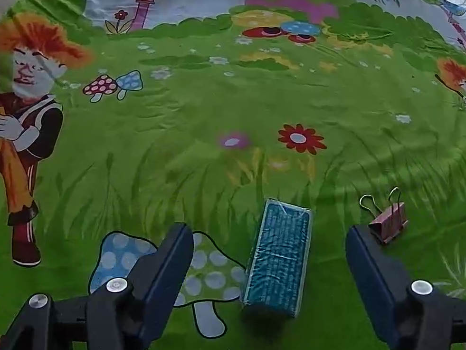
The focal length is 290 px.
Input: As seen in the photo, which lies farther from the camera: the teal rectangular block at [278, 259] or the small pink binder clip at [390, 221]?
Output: the small pink binder clip
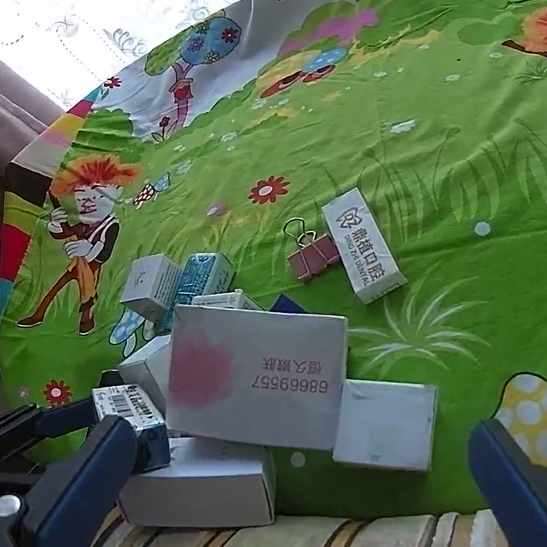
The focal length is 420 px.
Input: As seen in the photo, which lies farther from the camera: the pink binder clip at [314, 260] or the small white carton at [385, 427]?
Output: the pink binder clip
